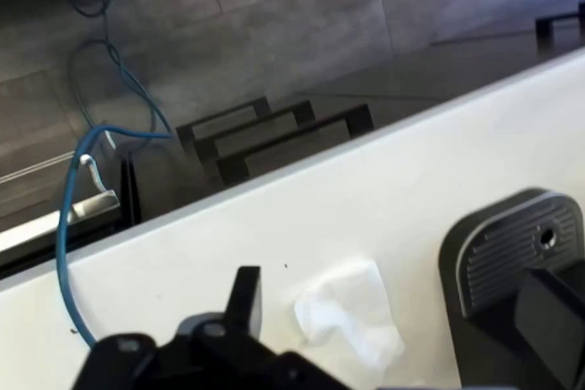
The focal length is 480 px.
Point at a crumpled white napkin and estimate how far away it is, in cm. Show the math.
Pixel: (357, 319)
Endpoints: (305, 340), (390, 312)
Apparent span = √((390 - 305)² + (340 - 312)²) = 89 px
Real span ≈ 11.4 cm
Distance = focal length · real span / apparent span = 480 · 11.4 / 89 = 61.5 cm
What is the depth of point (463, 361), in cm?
65.3
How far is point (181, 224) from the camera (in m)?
0.486
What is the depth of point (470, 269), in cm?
57.3
